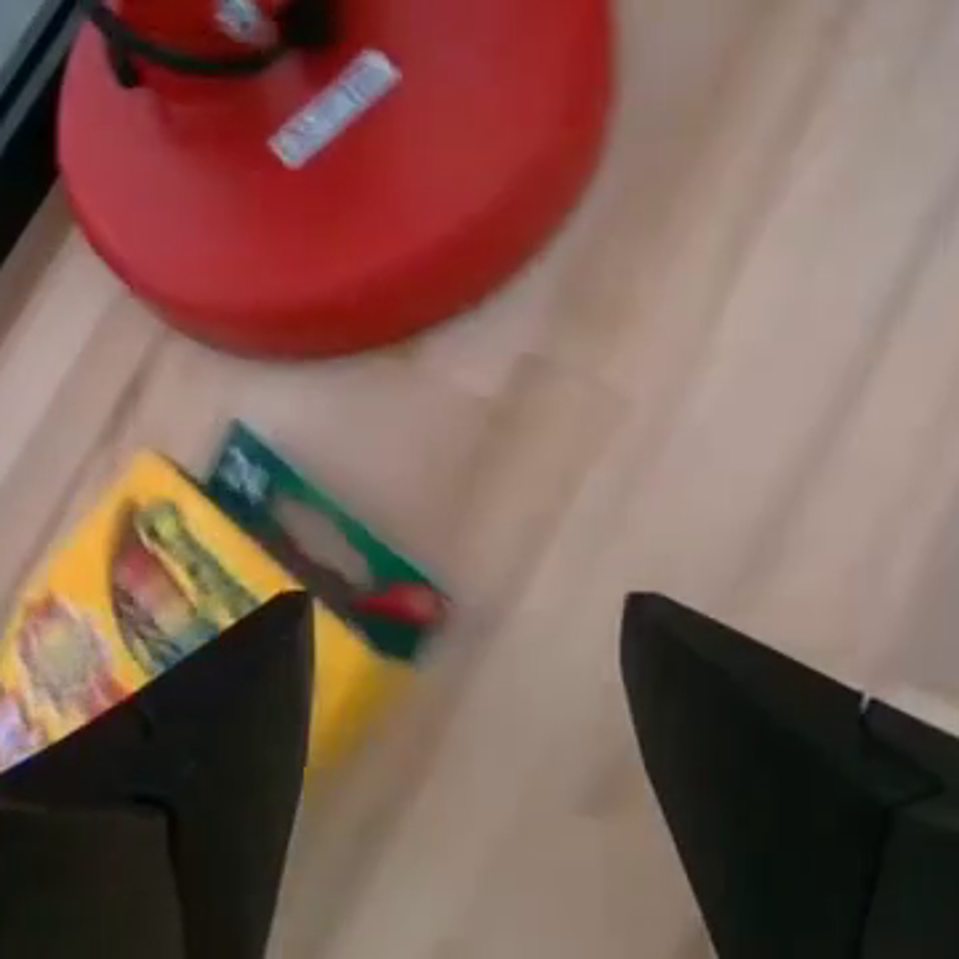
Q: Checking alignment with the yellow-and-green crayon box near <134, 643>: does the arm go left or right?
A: left
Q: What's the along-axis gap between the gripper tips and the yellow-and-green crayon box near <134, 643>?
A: 0.061 metres
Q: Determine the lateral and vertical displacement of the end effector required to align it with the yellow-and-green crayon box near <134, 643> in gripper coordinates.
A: left 0.065 metres, down 0.037 metres
